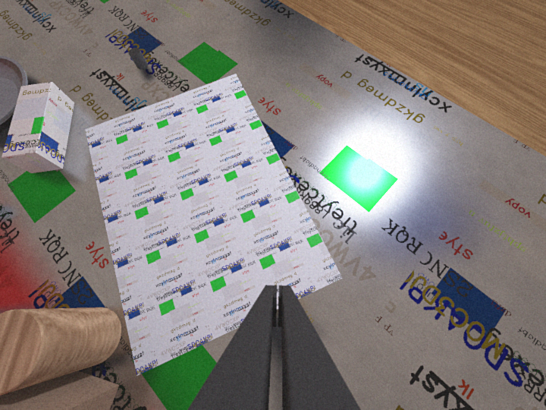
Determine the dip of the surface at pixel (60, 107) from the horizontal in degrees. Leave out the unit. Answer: 90
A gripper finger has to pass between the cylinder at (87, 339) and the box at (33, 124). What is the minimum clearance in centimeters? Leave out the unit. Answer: 18
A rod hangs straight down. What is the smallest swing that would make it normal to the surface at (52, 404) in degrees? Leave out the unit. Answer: 90
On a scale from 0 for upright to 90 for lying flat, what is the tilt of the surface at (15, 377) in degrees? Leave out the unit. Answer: 90
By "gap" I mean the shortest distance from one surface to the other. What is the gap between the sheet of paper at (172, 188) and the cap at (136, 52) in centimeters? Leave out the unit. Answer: 7
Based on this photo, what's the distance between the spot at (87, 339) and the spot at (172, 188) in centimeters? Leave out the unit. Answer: 16
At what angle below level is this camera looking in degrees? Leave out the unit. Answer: 69
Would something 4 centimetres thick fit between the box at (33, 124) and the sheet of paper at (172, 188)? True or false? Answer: False.
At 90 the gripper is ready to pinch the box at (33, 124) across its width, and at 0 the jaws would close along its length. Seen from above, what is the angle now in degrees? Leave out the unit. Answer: 81
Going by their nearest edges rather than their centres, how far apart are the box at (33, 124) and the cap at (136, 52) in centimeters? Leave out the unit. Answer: 10
